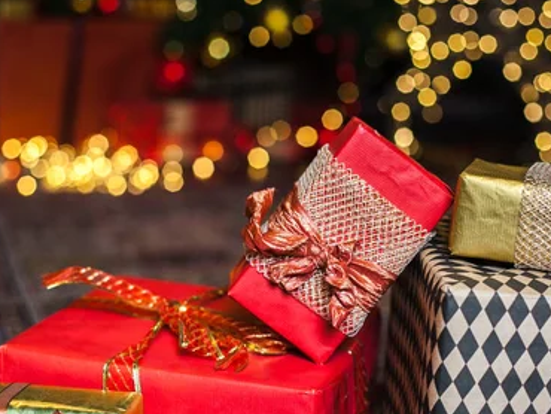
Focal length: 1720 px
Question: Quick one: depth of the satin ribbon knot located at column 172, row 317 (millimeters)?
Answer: 1428 mm

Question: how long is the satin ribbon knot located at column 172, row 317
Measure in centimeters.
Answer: 20.4 cm

